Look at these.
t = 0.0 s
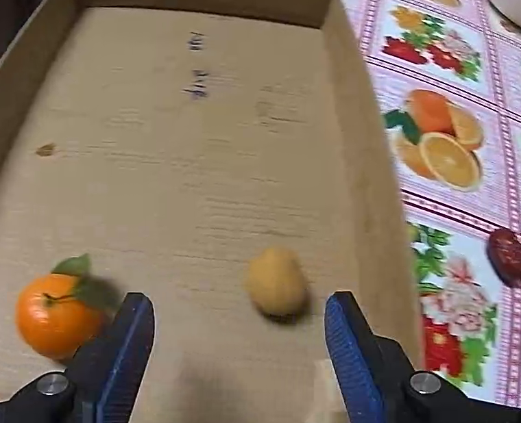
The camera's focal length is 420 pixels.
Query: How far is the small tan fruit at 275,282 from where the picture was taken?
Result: 16.7 centimeters
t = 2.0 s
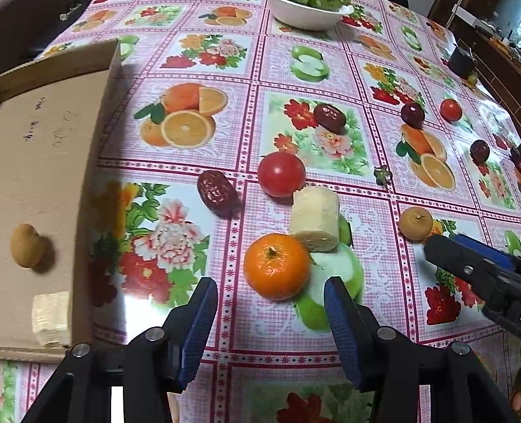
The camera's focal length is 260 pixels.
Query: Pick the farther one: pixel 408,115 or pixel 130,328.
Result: Pixel 408,115
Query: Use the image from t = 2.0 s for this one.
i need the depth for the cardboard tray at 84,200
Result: 12.8 centimeters
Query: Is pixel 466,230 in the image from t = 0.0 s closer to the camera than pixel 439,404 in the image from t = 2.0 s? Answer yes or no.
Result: No
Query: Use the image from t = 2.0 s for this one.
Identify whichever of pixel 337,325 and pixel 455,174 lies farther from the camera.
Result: Pixel 455,174
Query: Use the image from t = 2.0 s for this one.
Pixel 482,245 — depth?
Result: 14.5 centimeters
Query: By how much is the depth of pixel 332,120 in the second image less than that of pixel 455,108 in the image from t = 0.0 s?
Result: 7.3 centimeters
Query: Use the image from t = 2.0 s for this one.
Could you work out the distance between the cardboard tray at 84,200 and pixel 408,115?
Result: 30.7 centimeters
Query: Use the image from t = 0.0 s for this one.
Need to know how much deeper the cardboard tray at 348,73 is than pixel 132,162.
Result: 3.9 centimeters
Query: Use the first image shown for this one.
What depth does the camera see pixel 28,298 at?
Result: 13.8 centimeters
